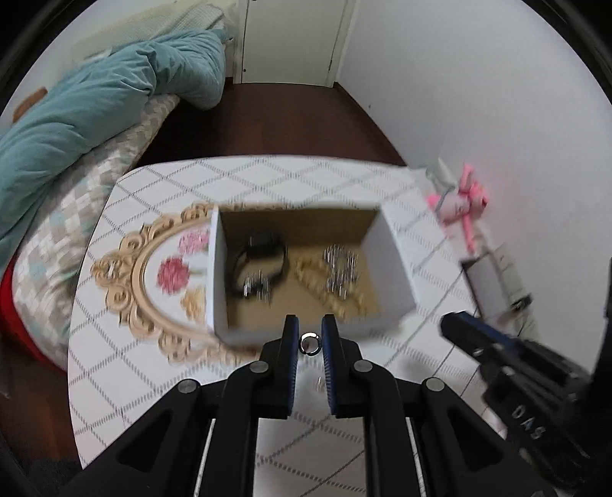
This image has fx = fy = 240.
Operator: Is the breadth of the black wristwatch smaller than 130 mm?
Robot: yes
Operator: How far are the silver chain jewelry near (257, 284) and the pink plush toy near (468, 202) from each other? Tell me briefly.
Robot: Straight line: 788 mm.
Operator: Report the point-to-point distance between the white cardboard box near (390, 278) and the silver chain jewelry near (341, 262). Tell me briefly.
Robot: 68 mm or so.
